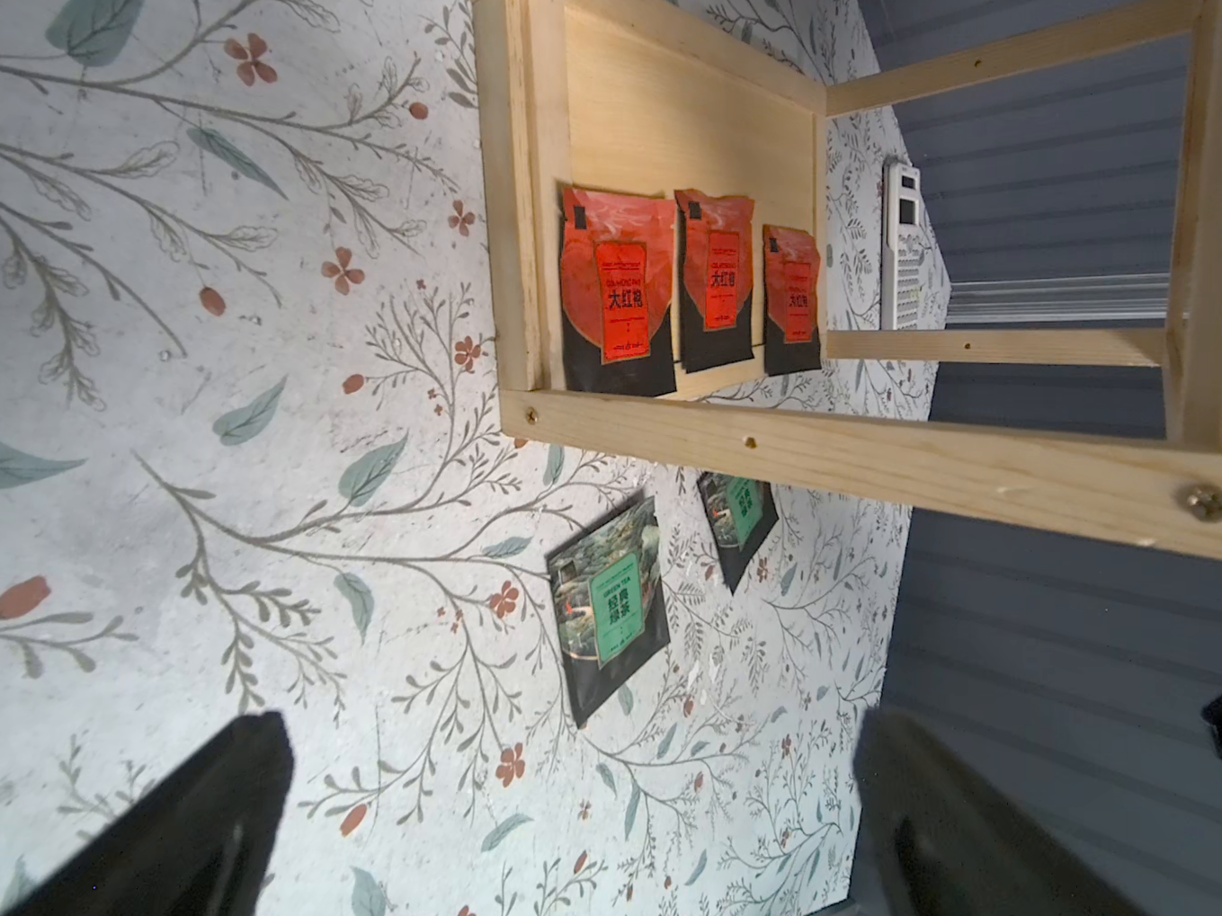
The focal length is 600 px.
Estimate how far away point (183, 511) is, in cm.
17.6
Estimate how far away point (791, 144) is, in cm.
39.9
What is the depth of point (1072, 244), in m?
0.726
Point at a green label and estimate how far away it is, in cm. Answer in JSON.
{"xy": [616, 590], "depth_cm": 31.6}
